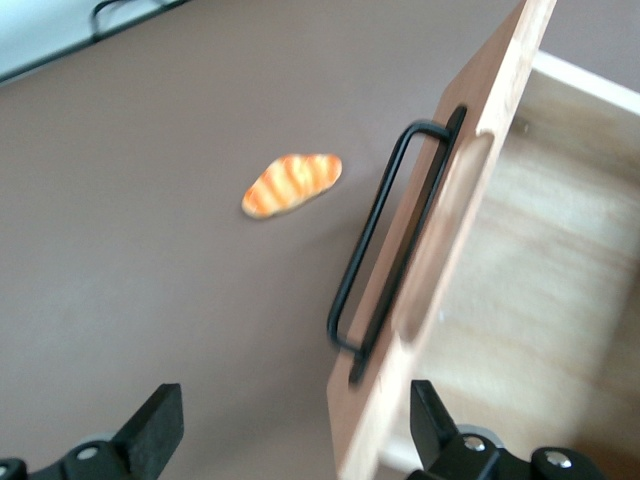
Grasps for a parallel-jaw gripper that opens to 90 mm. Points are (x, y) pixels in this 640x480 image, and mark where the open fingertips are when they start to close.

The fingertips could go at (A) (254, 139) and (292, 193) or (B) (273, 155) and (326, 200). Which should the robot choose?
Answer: B

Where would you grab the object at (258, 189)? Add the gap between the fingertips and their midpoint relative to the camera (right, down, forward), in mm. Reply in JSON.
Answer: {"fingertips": [[275, 155], [307, 211]], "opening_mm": 83, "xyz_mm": [-40, -80, 496]}

